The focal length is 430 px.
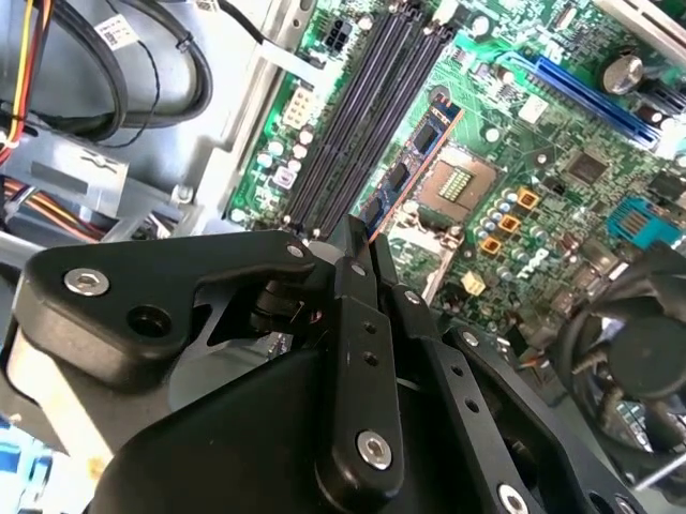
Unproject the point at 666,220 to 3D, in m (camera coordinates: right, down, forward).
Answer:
(0.193, -0.022, 0.250)

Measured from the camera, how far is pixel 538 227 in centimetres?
27.5

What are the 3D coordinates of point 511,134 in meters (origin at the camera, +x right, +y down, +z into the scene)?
(0.099, -0.071, 0.246)

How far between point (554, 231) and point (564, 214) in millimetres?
13

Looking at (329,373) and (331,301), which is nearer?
(329,373)

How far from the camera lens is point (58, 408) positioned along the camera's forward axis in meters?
0.066

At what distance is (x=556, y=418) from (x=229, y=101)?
0.227m

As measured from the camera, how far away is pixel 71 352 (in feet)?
0.212

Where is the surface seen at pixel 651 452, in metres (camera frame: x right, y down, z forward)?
(0.140, 0.089, 0.190)

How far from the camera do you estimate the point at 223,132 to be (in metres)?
0.254

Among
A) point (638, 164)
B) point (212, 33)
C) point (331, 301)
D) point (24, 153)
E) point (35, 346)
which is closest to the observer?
point (35, 346)

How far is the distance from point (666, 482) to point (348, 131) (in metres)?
0.232

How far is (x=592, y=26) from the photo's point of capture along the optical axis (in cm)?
21.8

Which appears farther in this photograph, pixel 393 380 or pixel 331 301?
pixel 331 301

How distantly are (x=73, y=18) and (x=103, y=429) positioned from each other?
20.5 cm

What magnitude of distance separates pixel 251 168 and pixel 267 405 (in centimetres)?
20.3

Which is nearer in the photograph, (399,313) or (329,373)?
(329,373)

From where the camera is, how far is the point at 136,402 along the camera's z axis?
6.6 centimetres

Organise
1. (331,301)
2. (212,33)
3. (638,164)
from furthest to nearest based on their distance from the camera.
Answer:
1. (638,164)
2. (212,33)
3. (331,301)

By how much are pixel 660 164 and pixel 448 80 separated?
0.480 ft

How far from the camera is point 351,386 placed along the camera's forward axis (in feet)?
0.236

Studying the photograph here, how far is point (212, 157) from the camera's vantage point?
25.3 cm

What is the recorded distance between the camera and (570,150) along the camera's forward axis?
0.252 metres
